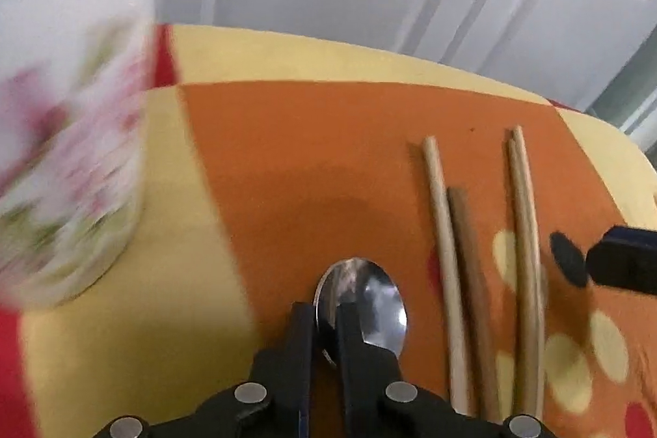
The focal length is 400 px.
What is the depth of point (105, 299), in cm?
12.0
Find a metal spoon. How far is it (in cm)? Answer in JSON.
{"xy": [356, 278], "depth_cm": 13.4}
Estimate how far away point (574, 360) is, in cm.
15.3
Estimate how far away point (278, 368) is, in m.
0.09
